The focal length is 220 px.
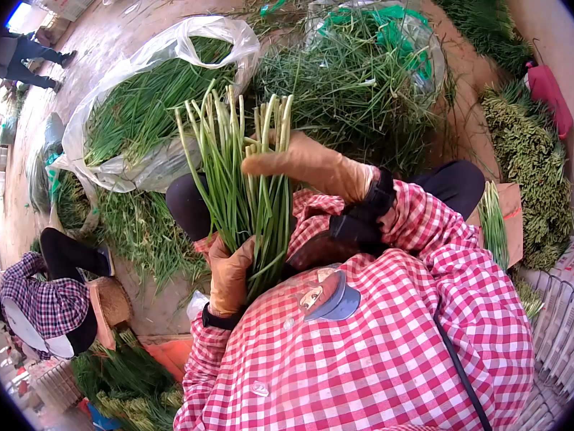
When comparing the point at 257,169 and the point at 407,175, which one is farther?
the point at 407,175

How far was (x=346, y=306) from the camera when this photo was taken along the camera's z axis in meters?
0.201

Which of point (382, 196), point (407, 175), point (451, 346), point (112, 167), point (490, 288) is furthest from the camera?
point (407, 175)

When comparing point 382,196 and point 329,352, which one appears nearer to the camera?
point 329,352

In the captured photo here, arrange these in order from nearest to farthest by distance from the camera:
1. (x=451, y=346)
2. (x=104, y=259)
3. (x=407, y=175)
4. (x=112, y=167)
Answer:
(x=451, y=346) → (x=112, y=167) → (x=407, y=175) → (x=104, y=259)

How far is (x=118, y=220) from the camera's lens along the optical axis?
77.4 cm

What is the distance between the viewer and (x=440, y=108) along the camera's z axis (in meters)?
0.671

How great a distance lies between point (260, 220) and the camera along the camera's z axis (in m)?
0.258

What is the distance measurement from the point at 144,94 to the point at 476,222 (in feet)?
3.225

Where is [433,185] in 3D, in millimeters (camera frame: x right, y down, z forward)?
(300, -60, 382)

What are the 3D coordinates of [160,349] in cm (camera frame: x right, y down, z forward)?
(-69.4, 73.4, 90.1)

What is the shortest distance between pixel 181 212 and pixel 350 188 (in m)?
0.270

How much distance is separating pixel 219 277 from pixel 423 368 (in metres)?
0.254

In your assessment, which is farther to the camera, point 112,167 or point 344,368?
point 112,167

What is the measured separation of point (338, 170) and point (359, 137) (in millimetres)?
425

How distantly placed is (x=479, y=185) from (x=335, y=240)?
1.105 ft

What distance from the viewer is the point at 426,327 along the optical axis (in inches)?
5.16

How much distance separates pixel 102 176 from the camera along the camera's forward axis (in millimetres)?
466

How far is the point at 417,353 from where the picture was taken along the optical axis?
12.0 centimetres

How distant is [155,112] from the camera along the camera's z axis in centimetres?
46.5

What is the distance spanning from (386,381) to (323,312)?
9.4cm

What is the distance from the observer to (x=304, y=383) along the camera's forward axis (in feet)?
0.439

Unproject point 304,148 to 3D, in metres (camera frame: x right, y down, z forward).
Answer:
(0.019, -0.075, 0.241)
